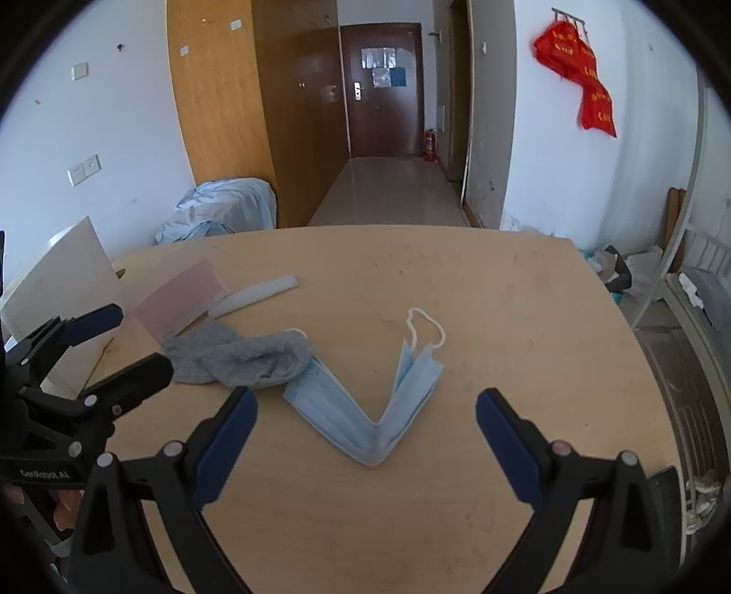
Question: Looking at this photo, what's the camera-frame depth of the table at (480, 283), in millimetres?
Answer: Somewhere near 295 millimetres.

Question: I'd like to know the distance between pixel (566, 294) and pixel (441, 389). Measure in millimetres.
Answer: Looks like 210 millimetres.

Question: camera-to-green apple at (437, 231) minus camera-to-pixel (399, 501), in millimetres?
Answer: I can't answer that: there isn't a green apple in the photo.

